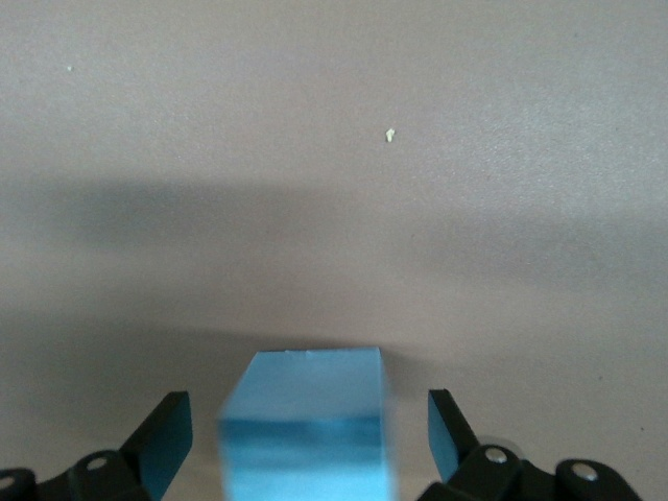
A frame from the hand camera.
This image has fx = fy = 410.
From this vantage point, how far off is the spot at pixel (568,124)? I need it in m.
approximately 0.18 m
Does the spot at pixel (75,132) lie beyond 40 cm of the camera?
no
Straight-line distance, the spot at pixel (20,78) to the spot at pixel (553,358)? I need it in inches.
approximately 11 in
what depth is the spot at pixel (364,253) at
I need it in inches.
approximately 8 in
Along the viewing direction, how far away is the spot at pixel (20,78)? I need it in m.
approximately 0.18 m
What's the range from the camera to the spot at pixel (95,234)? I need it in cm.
approximately 19 cm
